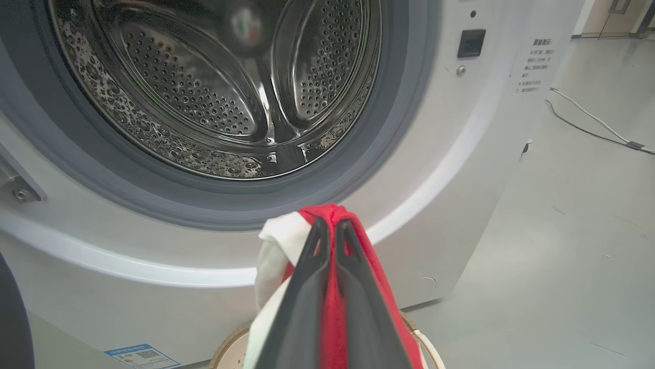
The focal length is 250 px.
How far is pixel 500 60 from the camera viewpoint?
201 mm

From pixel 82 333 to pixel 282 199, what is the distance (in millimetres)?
315

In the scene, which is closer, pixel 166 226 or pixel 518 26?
pixel 518 26

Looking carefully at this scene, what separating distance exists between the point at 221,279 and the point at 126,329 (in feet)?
0.499

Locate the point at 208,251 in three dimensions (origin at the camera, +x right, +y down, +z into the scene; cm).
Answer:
(-13.4, 6.1, 27.9)

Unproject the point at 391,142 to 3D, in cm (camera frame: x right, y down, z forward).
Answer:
(6.3, -5.4, 24.6)

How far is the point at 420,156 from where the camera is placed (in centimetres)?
25.4

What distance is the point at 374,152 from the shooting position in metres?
0.255

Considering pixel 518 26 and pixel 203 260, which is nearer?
pixel 518 26

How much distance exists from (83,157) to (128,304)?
18.8cm

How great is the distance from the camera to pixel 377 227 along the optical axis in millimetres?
318

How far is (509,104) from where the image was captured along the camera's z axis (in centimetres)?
23.2

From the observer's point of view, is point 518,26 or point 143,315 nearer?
point 518,26

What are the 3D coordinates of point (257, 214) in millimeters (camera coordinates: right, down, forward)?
(-77, 19, 277)

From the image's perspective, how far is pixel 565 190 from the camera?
73.1 cm

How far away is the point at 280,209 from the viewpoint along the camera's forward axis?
0.916 ft

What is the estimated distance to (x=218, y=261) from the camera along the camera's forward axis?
0.953 ft

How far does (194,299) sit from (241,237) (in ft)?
0.376

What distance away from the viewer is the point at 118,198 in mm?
224

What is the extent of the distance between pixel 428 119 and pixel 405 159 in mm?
44
